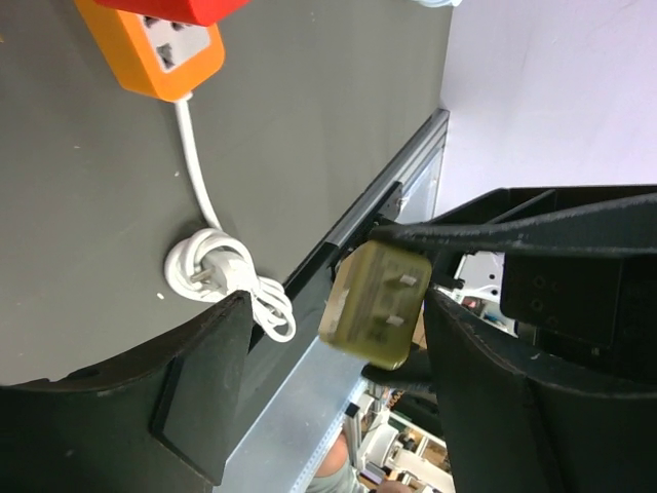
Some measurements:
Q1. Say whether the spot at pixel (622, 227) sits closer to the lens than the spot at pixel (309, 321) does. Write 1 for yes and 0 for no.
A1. 1

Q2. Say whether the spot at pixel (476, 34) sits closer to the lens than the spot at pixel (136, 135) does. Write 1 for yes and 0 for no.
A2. 0

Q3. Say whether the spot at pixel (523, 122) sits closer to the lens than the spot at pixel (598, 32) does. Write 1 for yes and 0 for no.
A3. 0

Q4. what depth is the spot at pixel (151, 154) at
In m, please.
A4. 0.237 meters.

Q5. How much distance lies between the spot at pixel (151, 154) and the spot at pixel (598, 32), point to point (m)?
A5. 0.611 meters.

